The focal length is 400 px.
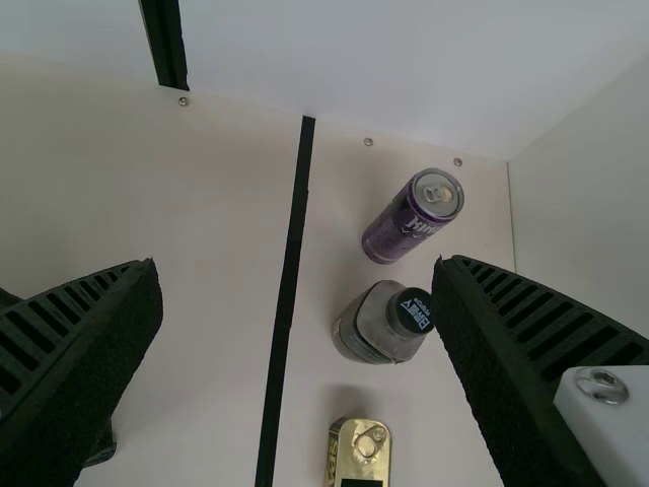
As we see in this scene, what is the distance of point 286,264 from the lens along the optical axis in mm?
480

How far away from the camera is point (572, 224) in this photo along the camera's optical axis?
475mm

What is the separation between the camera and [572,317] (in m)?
0.08

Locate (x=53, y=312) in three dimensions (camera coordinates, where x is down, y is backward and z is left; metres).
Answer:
(0.015, -0.082, 0.056)

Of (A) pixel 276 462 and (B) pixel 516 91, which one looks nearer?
(A) pixel 276 462

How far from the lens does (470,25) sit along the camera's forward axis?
1.334ft

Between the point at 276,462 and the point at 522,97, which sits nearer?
the point at 276,462

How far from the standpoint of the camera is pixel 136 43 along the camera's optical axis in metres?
0.46

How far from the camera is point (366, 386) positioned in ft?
1.49

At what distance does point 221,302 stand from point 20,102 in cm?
34.2

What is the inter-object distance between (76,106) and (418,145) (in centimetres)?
45.6

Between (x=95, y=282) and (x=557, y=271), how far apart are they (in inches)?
20.38

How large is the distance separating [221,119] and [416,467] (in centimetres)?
48.4

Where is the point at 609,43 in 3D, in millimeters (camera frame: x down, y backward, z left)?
(-208, -411, -297)

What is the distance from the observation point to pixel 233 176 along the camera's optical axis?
19.79 inches

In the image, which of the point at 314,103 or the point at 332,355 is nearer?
the point at 332,355

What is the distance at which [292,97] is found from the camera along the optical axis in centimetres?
52.7

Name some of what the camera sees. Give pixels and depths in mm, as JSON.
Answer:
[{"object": "bottle", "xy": [378, 330], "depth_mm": 343}, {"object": "black strip", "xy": [297, 192], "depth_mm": 516}]
